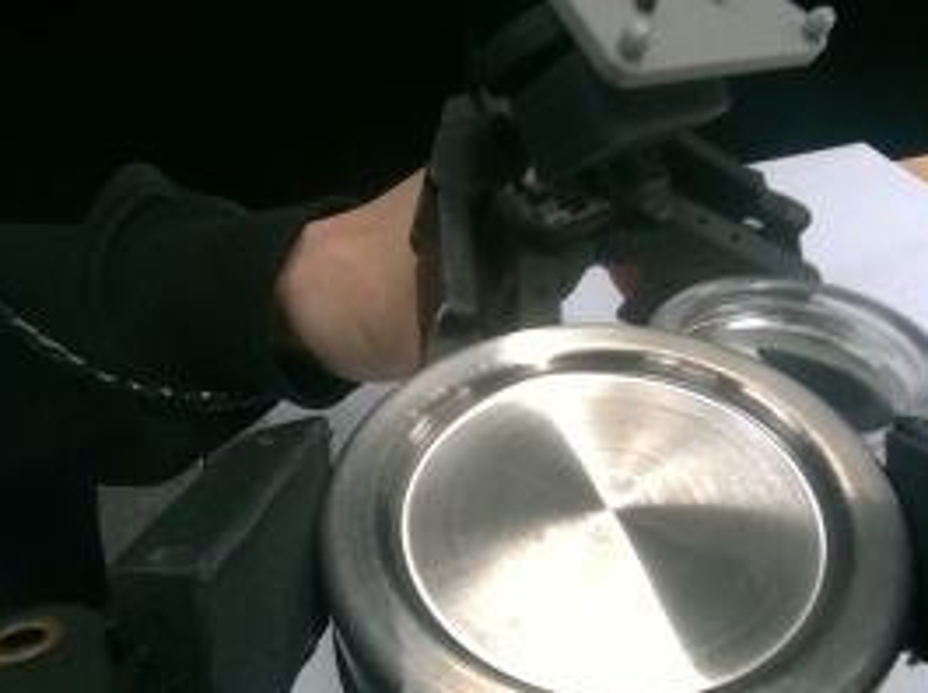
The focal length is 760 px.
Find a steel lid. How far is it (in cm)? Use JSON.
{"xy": [618, 551], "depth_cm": 8.2}
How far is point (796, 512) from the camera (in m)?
0.085
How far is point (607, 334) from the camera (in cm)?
10.1
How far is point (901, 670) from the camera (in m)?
0.275
